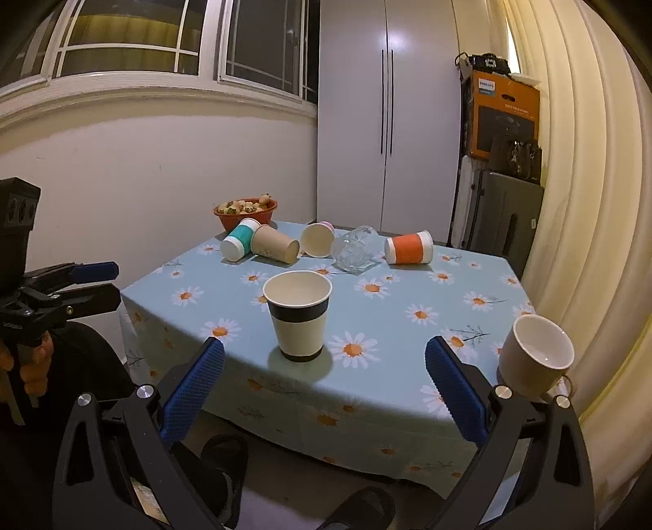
Please report the distance between the lens and the orange cup at column 409, row 247. (Unit: inches) Leave out the unit.
Answer: 19.1
Can you tell how far the blue daisy cloth at column 407, row 301 is from the camera, in inches? Leave out the unit.
Answer: 15.6
What's the depth to the surface at column 300, row 404, in inches? Leave out the unit.
Answer: 10.9
How far away does the surface at column 217, row 241 sit from the point where this was shot, in inches? Leave out the unit.
Answer: 24.8
The brown cup at column 274, row 248 and the surface at column 458, row 240: which one is nearer to the camera?
Answer: brown cup at column 274, row 248
I want the one farther from the camera, the surface at column 292, row 134 or the pink-rimmed cup at column 318, row 239.
Answer: surface at column 292, row 134
How far off is the teal cup at column 240, row 239 from whoever took this picture, in inches? Leave out the unit.
Answer: 20.0
